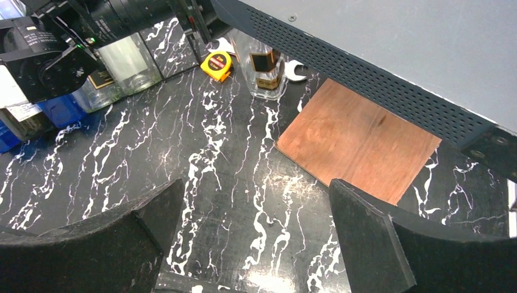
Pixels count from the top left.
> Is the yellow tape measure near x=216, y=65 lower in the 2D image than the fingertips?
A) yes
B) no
B) no
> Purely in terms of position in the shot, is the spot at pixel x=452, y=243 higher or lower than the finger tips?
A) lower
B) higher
A) lower
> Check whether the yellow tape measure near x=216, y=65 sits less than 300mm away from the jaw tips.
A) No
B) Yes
A) No
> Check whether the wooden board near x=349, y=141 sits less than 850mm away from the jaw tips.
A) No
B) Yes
B) Yes
